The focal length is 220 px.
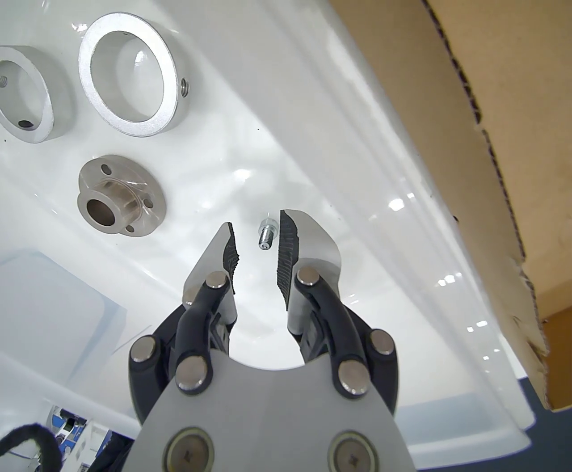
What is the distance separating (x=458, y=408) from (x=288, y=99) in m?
0.454

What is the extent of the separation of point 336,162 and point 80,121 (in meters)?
0.149

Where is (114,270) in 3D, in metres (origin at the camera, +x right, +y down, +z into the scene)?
(-0.145, 0.037, 0.197)

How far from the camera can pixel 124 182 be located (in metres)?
0.127

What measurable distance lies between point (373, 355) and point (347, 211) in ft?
0.275

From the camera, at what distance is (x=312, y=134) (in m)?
0.109

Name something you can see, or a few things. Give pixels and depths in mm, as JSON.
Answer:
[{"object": "small bolt", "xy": [267, 235], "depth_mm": 133}]

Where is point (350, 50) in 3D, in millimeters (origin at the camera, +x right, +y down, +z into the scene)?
(33, -76, 86)

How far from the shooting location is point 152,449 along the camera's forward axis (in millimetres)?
44

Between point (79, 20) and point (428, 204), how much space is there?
202mm

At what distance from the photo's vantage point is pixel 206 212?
146 millimetres

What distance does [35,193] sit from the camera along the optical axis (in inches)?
6.16

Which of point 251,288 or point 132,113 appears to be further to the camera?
point 251,288

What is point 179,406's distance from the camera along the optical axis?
52 millimetres

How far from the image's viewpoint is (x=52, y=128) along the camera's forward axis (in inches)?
4.47

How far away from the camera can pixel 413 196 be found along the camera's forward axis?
0.118 m

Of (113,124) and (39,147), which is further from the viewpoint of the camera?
(39,147)

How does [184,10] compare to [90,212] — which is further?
[90,212]
